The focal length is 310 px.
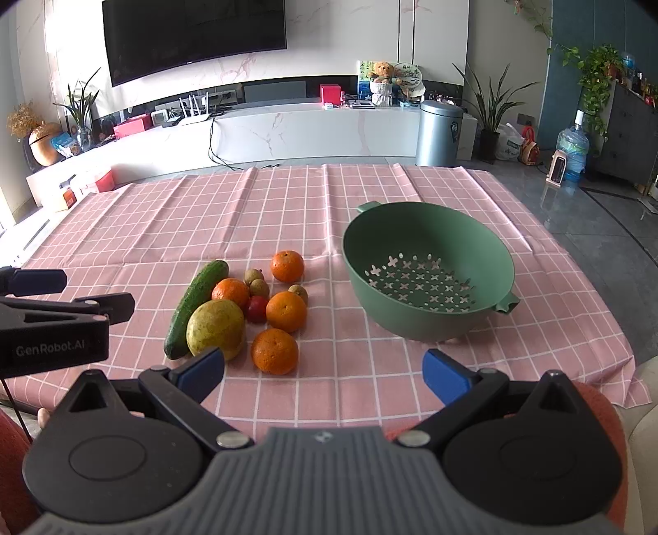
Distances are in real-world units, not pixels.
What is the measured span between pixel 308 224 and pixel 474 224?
0.264 meters

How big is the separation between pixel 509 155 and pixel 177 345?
7.873 feet

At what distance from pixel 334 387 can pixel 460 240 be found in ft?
0.830

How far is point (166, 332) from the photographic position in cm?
34.2

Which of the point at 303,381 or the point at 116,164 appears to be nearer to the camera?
the point at 303,381

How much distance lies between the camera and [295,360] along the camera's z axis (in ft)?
0.970

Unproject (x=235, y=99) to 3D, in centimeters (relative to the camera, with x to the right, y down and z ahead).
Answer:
(-59.6, -118.0, 174.3)

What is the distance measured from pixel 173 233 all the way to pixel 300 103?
1656mm

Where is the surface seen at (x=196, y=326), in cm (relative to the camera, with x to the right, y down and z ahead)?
(-12.5, 4.7, 27.9)

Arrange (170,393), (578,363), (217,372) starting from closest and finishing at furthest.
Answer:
1. (170,393)
2. (217,372)
3. (578,363)

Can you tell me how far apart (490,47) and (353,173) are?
76.85 inches

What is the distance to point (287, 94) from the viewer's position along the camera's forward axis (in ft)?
5.844

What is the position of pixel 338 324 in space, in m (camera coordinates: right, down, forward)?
(0.016, 0.054, 0.351)

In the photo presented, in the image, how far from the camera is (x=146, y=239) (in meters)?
0.494

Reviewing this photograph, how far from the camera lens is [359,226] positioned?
0.371 meters

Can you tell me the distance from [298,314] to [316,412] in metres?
0.105

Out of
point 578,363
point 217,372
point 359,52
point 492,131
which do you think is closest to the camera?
point 217,372

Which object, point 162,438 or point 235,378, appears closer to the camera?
point 162,438

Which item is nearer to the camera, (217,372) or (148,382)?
(148,382)

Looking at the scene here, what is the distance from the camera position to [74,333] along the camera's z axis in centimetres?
9.2

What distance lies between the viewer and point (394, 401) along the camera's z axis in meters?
0.278

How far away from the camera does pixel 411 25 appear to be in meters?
1.417

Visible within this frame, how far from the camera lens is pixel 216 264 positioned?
38.8cm
